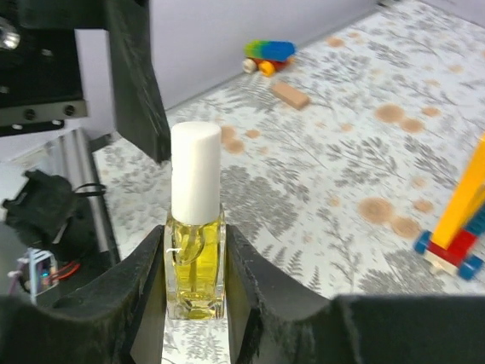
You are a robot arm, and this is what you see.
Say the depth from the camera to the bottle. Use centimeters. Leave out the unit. 11.7
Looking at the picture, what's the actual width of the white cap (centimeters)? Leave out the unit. 1.4
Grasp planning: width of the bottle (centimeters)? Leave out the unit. 1.9
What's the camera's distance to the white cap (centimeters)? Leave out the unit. 10.6
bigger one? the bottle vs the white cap bottle
